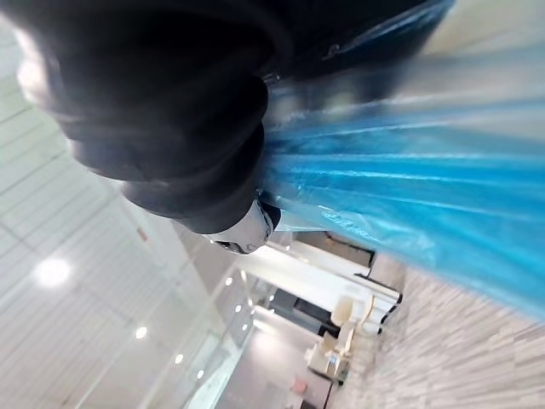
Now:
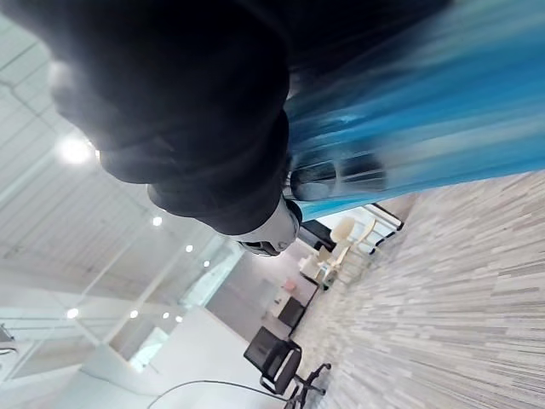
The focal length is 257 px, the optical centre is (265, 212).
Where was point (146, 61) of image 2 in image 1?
on the gripper
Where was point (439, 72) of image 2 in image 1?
moved
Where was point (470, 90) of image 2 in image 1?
moved
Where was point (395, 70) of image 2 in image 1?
moved
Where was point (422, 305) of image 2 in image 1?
[449, 390]
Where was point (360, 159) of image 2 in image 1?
moved
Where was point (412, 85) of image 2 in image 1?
moved
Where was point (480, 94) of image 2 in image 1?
moved
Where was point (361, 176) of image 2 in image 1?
moved
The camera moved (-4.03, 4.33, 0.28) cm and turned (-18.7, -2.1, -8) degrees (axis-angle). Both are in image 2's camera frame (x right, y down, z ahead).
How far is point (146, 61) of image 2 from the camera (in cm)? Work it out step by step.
Same point in image 1: it moves with the camera, so can't triangulate
Depth ≈ 6.8 cm
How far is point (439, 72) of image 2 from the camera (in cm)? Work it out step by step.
Same point in image 1: it moved, so can't triangulate
Depth ≈ 10.9 cm
